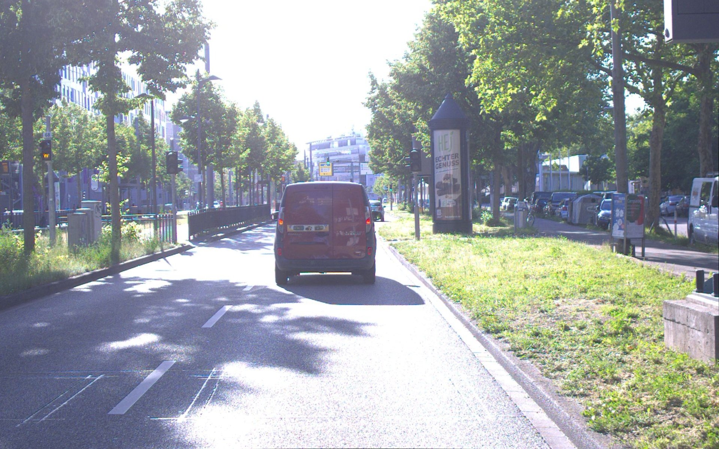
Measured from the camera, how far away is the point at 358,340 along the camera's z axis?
13.5 m

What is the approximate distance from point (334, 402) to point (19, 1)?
53.3 ft

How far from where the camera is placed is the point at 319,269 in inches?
835

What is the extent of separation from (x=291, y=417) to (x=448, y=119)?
132 feet

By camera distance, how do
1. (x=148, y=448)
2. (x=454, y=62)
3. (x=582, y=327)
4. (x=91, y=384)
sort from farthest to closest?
(x=454, y=62) → (x=582, y=327) → (x=91, y=384) → (x=148, y=448)

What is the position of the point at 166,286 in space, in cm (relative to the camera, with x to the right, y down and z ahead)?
(-325, 113, 2190)

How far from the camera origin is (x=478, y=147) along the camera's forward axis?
48597 mm

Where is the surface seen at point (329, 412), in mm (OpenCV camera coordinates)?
(-193, 1351, 9056)

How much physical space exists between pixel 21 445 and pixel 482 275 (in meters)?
14.1

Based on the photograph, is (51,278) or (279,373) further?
(51,278)

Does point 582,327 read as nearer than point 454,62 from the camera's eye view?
Yes

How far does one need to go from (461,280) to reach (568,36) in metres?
16.6

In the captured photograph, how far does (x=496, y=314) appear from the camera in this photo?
14806 millimetres

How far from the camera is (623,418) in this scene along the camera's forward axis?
786cm

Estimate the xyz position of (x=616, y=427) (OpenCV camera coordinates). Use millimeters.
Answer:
(1530, 1219, 7579)

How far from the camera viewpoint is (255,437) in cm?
819

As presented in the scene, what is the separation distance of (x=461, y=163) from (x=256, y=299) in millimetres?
30166

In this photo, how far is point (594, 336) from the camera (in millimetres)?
12278

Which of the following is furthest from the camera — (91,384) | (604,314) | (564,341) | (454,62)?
(454,62)

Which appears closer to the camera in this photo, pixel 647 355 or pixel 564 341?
pixel 647 355

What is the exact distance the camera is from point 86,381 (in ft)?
34.5

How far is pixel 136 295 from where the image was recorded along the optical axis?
19.9 m

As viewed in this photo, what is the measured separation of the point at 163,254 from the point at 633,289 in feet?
55.2
